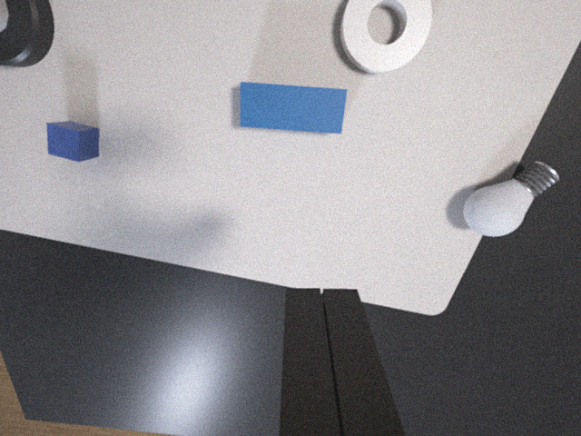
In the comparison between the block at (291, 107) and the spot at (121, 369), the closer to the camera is the block at (291, 107).
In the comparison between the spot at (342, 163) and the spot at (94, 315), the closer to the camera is the spot at (342, 163).
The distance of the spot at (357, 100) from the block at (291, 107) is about 69 mm.
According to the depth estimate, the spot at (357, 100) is 280 mm from the camera.
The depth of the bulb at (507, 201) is 266 mm.
